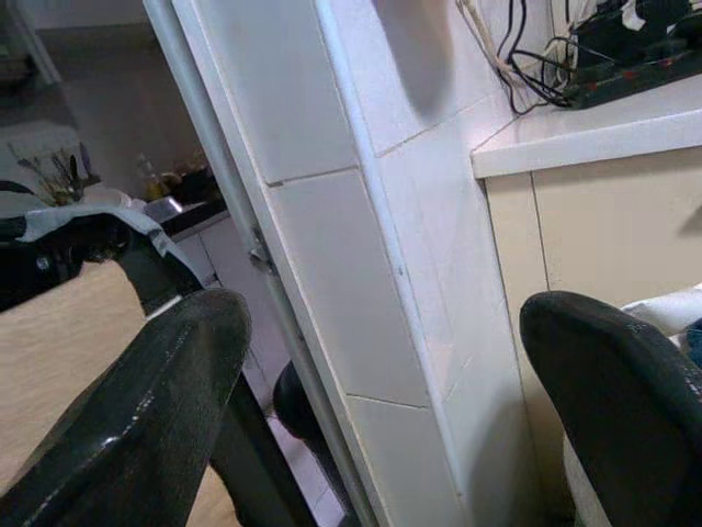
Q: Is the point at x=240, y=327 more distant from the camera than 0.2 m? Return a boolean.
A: False
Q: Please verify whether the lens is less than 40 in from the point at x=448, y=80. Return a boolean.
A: True
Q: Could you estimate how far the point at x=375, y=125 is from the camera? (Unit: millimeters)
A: Around 403 mm.
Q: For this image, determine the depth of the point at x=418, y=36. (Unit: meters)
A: Close to 0.467 m.
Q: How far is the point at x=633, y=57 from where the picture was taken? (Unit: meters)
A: It's about 0.673 m away.
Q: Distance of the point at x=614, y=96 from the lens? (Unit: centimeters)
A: Roughly 60.4 cm from the viewpoint.
